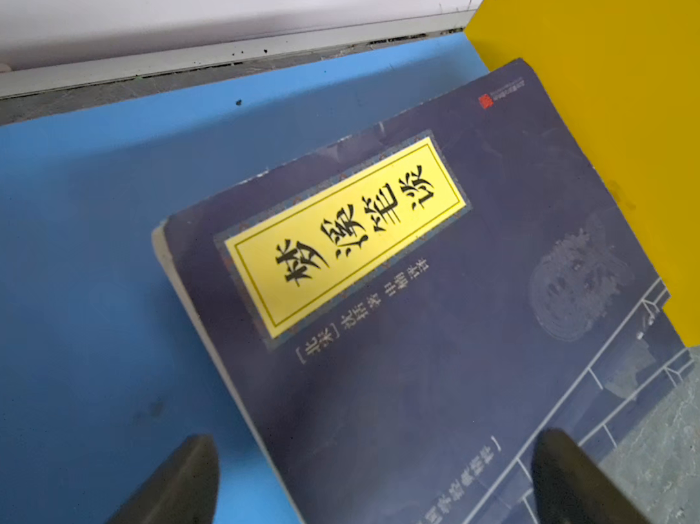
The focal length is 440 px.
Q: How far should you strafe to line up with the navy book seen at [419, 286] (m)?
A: right 0.020 m
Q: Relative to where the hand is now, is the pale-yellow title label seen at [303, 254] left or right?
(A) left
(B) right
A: A
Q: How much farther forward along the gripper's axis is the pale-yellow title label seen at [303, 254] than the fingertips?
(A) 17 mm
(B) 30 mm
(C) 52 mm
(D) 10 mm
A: C
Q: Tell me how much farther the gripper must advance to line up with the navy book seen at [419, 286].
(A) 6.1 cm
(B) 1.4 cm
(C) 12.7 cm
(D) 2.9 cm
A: A
